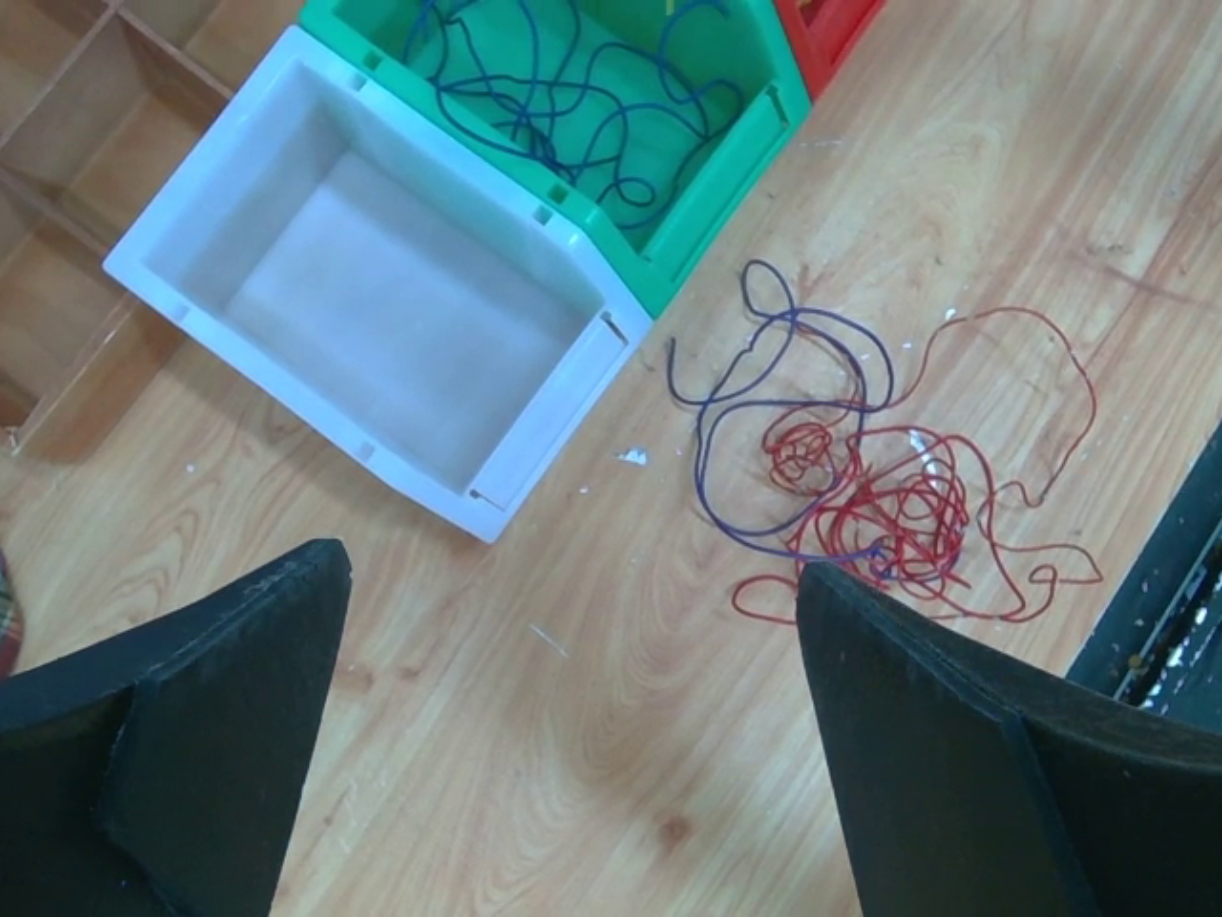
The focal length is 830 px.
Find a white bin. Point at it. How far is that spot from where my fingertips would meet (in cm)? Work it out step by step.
Where the fingertips would meet: pixel (570, 570), depth ≈ 14.9 cm
White bin: pixel (342, 253), depth ≈ 38.8 cm
Forward = object depth - fingertip depth = 38.8 - 14.9 = 23.9 cm
Right of the fingertips ≈ -10.9 cm
Down from the fingertips ≈ -11.9 cm
Straight-line distance = √(forward² + right² + down²) = √(23.9² + (-10.9)² + (-11.9)²) = 28.8 cm
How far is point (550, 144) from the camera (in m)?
0.390
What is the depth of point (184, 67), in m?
0.348
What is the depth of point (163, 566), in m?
0.381
